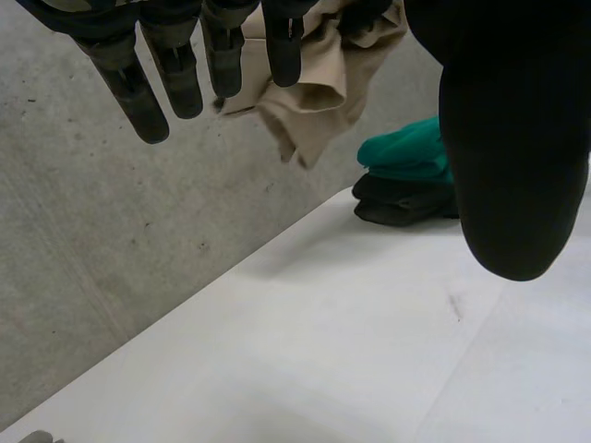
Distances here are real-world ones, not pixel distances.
Calculate the distance from point 72,129 to point 67,71.
9.7 cm
Calculate the distance from point 75,143 to point 67,38.
17.5 cm
Calculate the distance from point 426,357 to point 552,387.
9.8 cm
What depth does the camera see point 552,387 at?
25.9 cm
